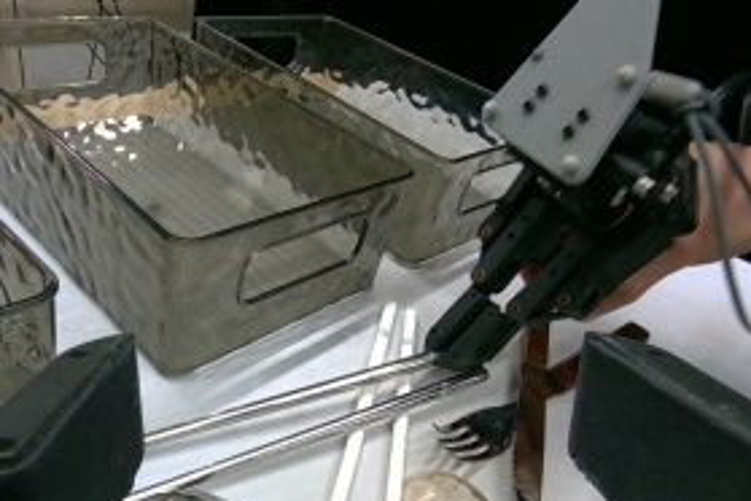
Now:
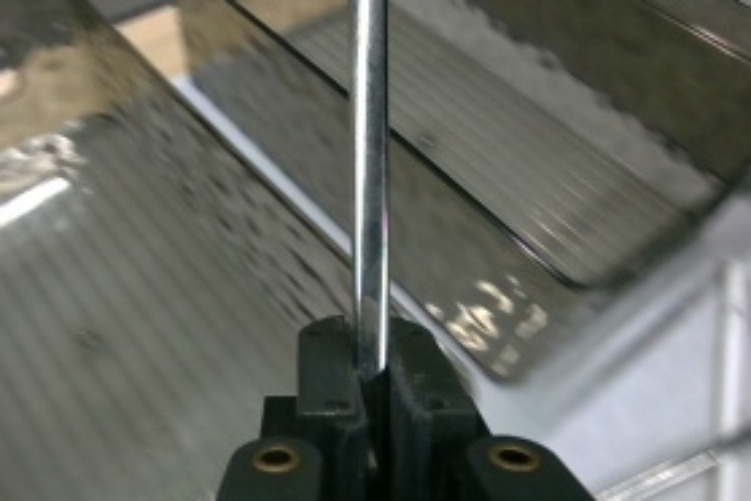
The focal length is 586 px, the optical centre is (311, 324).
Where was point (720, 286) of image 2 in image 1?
[378, 319]
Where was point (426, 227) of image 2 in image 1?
[97, 228]
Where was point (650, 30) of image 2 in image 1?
[312, 129]
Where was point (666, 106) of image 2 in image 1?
[332, 185]
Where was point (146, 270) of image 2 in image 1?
out of view
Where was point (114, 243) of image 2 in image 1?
out of view
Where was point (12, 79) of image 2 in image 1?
out of view
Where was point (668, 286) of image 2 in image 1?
[336, 317]
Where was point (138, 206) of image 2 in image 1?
out of view
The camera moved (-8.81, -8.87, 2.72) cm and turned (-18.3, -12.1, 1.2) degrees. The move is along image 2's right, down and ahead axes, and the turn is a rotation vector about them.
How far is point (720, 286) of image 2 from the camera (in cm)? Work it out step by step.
Same point in image 1: (378, 319)
Lens distortion: small
With the camera's turn undone = (378, 319) rotated by (18.3, 12.1, -1.2) degrees = (515, 116)
Parallax in x = 515 - 720 = -205 px
Pixels from centre = 515 - 311 = 204 px
Depth = (focal length * move right - pixels from centre * move ahead) / parallax = (586 * (-8.81) - 204 * 2.72) / (-205) = (-5162.66 - 554.88) / (-205) = -5717.54 / (-205) = 27.9 cm
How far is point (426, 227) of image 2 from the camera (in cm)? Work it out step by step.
Same point in image 1: (97, 228)
Lens distortion: small
With the camera's turn undone = (97, 228) rotated by (18.3, 12.1, -1.2) degrees = (211, 33)
Parallax in x = 211 - 426 = -215 px
Pixels from centre = 211 - 311 = -100 px
Depth = (focal length * move right - pixels from centre * move ahead) / parallax = (586 * (-8.81) - (-100) * 2.72) / (-215) = (-5162.66 - (-272)) / (-215) = -4890.66 / (-215) = 22.7 cm
